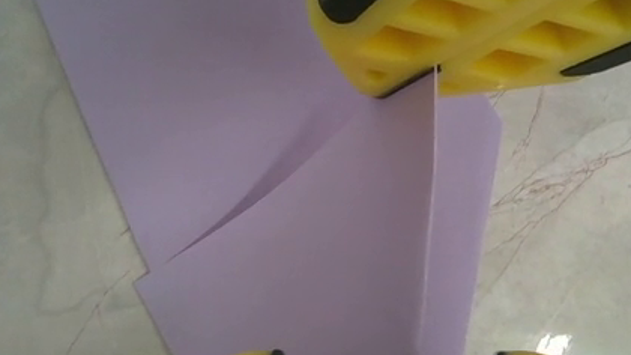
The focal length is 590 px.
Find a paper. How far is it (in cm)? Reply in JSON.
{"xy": [302, 233], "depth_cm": 13.3}
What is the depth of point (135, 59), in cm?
14.0
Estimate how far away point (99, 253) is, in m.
0.122
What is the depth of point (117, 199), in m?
0.127
